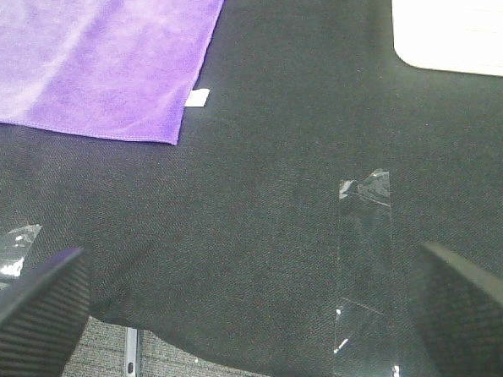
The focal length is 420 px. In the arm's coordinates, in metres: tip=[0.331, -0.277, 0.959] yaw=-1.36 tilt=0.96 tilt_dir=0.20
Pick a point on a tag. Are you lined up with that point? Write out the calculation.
Tag: pixel (199, 96)
Going straight down, the gripper lands: below the image
Gap right in the image ≈ -0.039 m
Gap up in the image ≈ 0.271 m
Image right, in the arm's axes = (cos(yaw), sin(yaw)) = (cos(-1.36), sin(-1.36)) = (0.209, -0.978)
Image up, in the arm's axes = (-sin(yaw), cos(yaw)) = (0.978, 0.209)
Move = gap right · image right + gap up · image up = -0.039 · (0.209, -0.978) + 0.271 · (0.978, 0.209) = (0.257, 0.095) m
New position = tip + move = (0.331, -0.277) + (0.257, 0.095) = (0.588, -0.182) m
Length of the move = √(0.257² + 0.095²) = 0.274 m
Lined up (within 0.02 m)? 0.274 ≥ 0.02, so no
